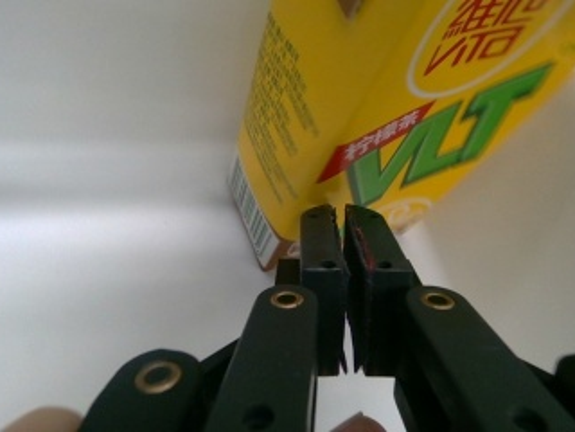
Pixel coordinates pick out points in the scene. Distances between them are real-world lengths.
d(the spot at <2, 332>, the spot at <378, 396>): 0.112 m
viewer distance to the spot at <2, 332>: 0.108 m
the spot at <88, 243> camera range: 0.127 m
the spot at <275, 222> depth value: 0.108 m
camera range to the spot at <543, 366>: 0.114 m
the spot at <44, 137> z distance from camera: 0.134 m
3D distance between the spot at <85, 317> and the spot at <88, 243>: 0.024 m
